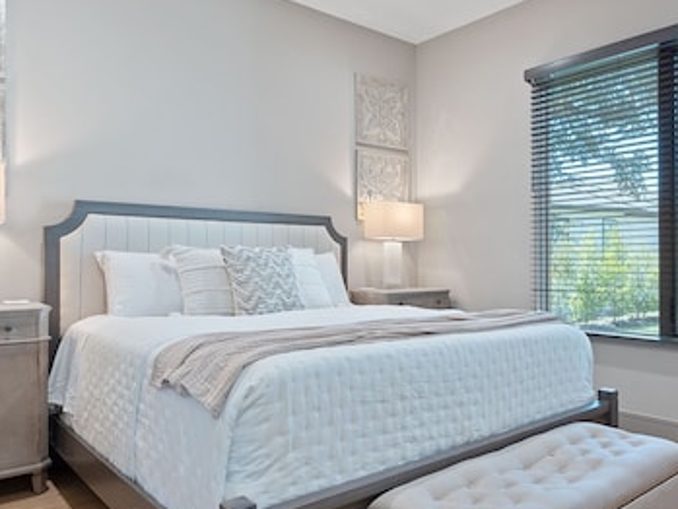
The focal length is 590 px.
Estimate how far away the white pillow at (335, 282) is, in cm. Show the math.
Opposite edges: (323, 253), (342, 306)
Physical span ≈ 36.5 cm
Span in pixels = √((342 − 323)² + (306 − 253)²) = 56 px
Depth = focal length × physical span / span in pixels = 590 × 36.5 / 56 = 384.6 cm
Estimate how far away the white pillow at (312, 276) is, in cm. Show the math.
Opposite edges: (295, 247), (319, 308)
Physical span ≈ 39.3 cm
Span in pixels = √((319 − 295)² + (308 − 247)²) = 66 px
Depth = focal length × physical span / span in pixels = 590 × 39.3 / 66 = 351.3 cm
